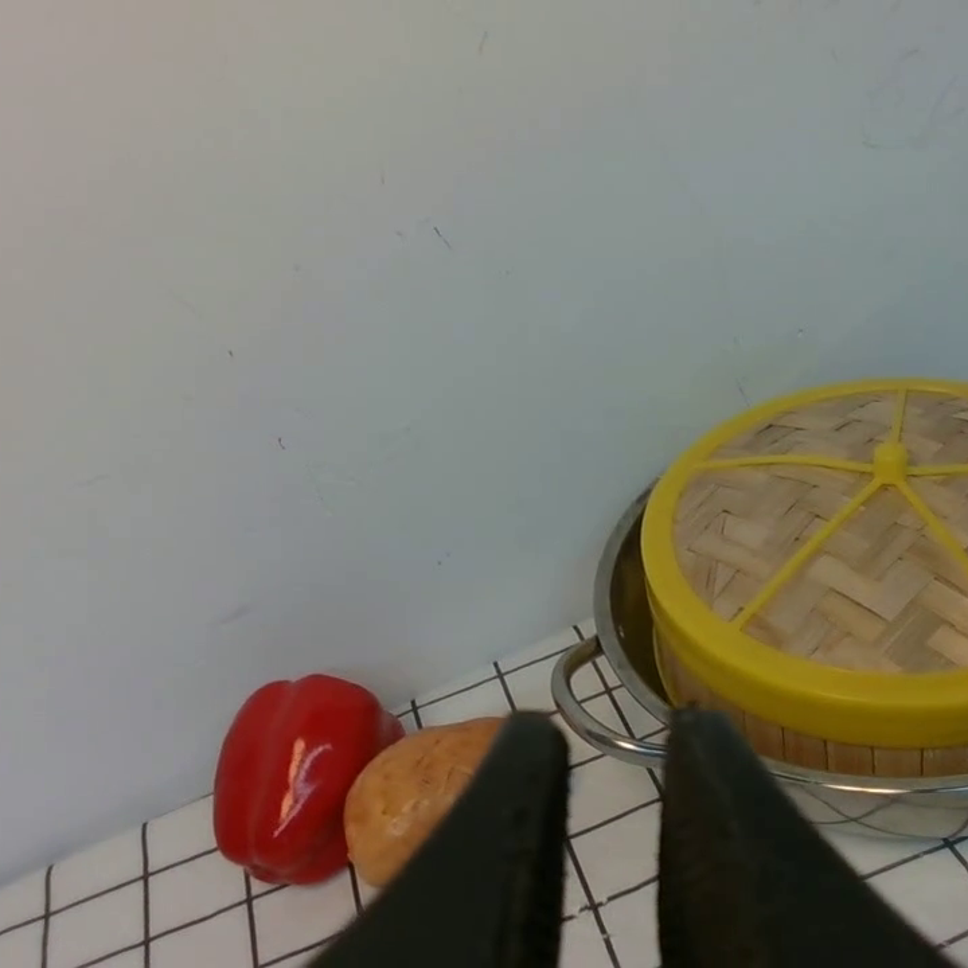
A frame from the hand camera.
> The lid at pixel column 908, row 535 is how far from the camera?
50.0 cm
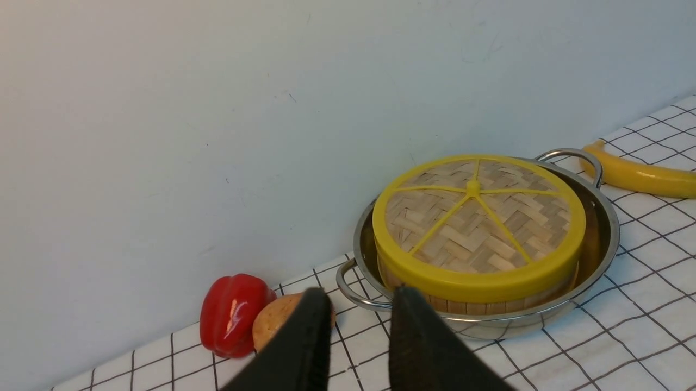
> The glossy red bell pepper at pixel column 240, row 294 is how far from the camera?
53.0 cm
